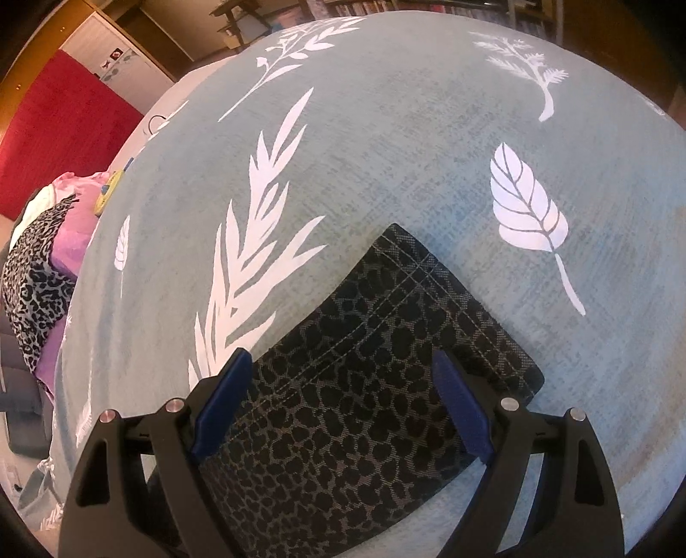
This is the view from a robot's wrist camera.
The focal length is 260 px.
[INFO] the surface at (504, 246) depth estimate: 0.107 m
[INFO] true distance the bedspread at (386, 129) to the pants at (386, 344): 0.132 m
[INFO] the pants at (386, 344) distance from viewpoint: 0.117 m
